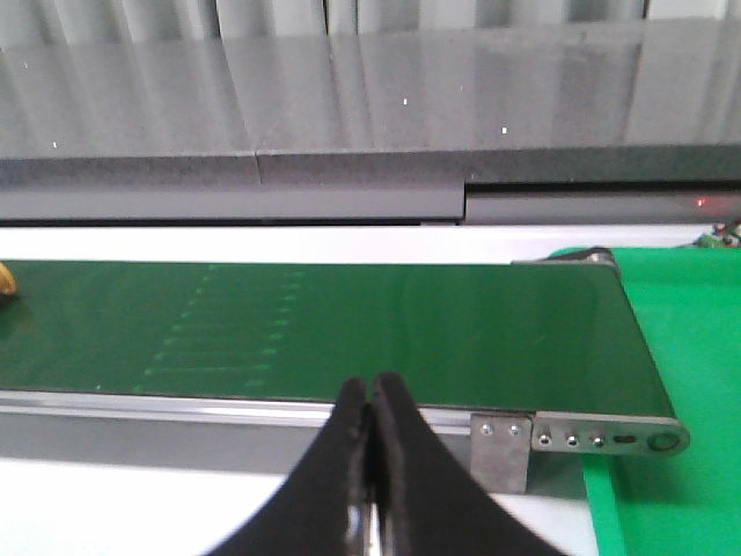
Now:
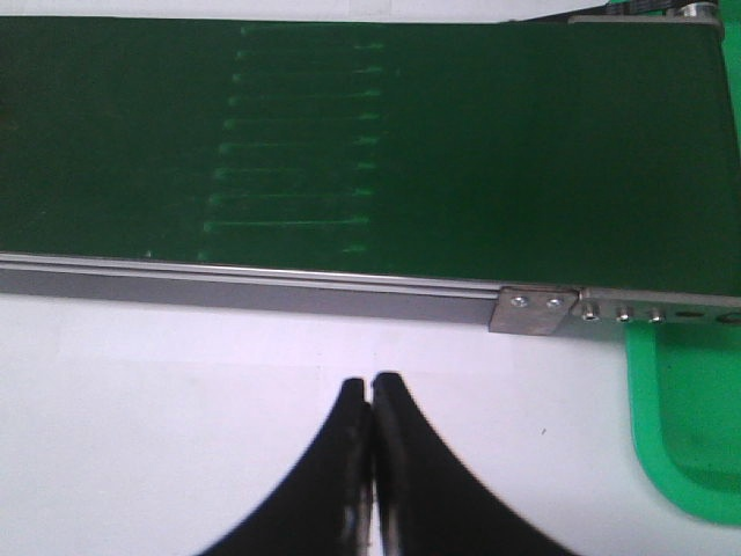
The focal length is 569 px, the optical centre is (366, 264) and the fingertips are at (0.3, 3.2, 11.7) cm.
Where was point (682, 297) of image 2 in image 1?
[612, 416]
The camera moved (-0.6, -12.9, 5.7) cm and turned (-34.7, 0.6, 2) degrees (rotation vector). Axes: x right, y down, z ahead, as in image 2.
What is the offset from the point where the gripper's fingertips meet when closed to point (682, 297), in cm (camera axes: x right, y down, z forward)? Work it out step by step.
In image 1: (612, 416)
Lens distortion: small
Corrected for the turn = (612, 416) rotated by (34.7, -0.6, -2) degrees = (611, 51)
Parallax in y = 51 - 297 = -246 px
Pixels from centre = 51 - 264 = -213 px
Depth = (focal length × move down - pixels from centre × move ahead) / parallax = (569 × (-12.9) - (-213) × 5.7) / (-246) = (-7340.1 - (-1214.1)) / (-246) = -6126 / (-246) = 24.9 cm
Right of the camera = (x - centre x) × depth / focal length = (682 - 366) × 24.9 / 569 = 13.8 cm
Down from the camera = (y - centre y) × depth / focal length = (297 - 264) × 24.9 / 569 = 1.4 cm
Offset = (right, down, depth) - fingertips = (13.8, 1.4, 24.9) - (0.3, 3.2, 11.7) = (13.5, -1.8, 13.2) cm
Between the fingers? no
